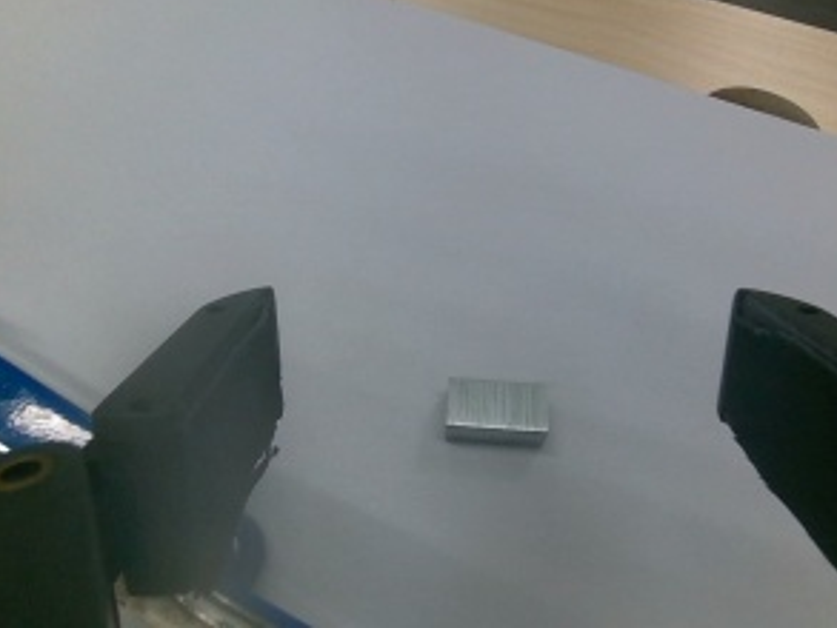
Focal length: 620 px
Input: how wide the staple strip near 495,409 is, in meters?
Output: 0.015 m
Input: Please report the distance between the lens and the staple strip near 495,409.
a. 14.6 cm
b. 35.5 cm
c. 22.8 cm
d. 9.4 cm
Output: a
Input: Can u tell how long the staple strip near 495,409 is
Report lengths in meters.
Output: 0.024 m
